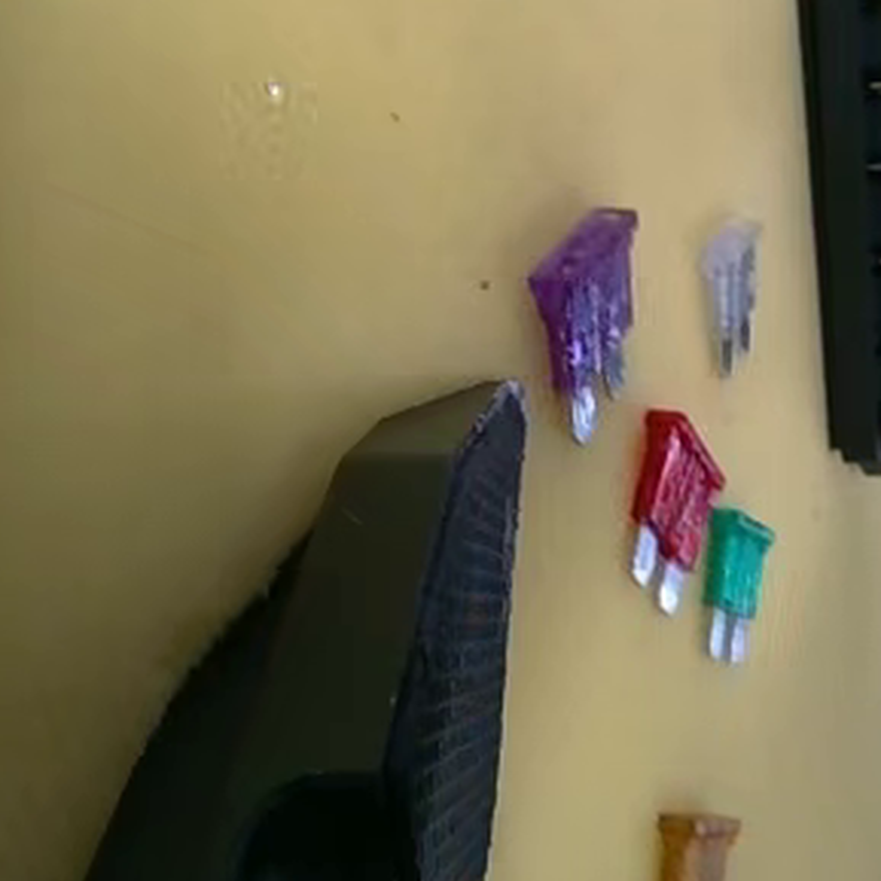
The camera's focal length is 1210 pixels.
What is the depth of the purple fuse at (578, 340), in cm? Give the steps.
True size ~ 2.3 cm
Edges: (575, 437), (583, 217)
Size in the image = sqrt((583 - 575)**2 + (437 - 217)**2) = 220 px
Depth = focal length * true size / size in the image = 1210 * 2.3 / 220 = 12.7 cm
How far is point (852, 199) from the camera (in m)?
0.228
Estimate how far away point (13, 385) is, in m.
0.065
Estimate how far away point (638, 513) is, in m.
0.141
